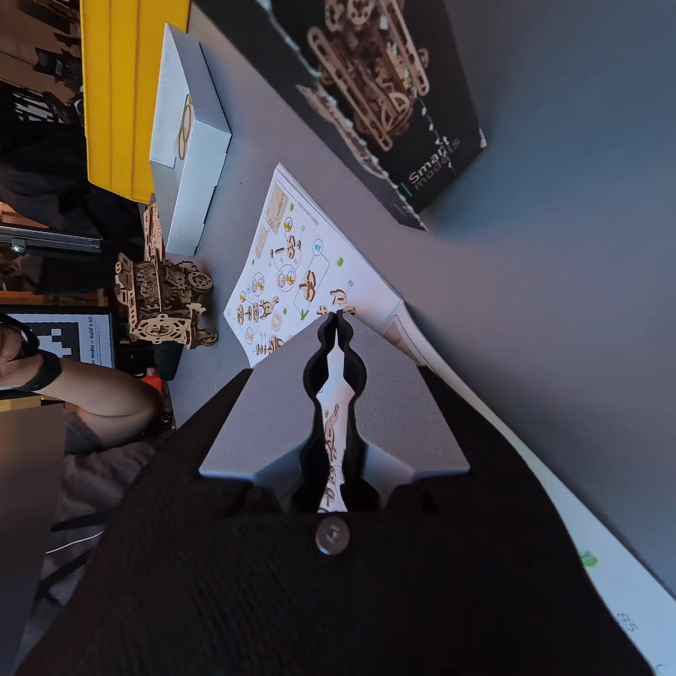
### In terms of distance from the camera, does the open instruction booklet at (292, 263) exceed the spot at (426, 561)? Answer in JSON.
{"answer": true}

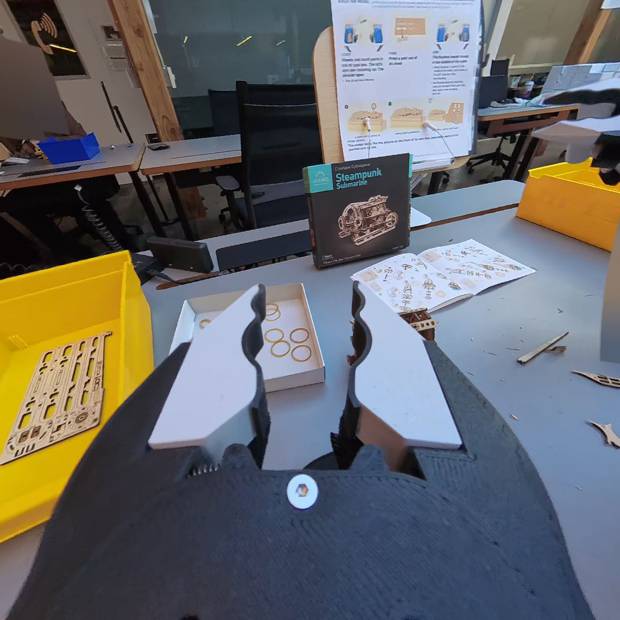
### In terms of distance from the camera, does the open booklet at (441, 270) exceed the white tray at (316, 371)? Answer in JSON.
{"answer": true}

